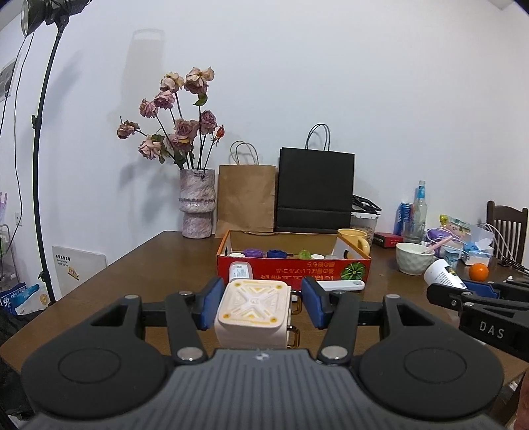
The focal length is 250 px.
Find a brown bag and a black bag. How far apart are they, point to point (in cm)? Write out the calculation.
Brown bag: at (247, 187), depth: about 86.0 cm
Black bag: at (314, 181), depth: about 80.1 cm
Difference across the image: about 22.8 cm
Depth difference = 86.0 - 80.1 = 5.9 cm
Total distance = sqrt(difference across the image^2 + depth difference^2) = sqrt(22.8^2 + 5.9^2) = 23.6 cm
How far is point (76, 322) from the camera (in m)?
0.298
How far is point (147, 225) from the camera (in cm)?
96.5
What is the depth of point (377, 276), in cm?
58.0
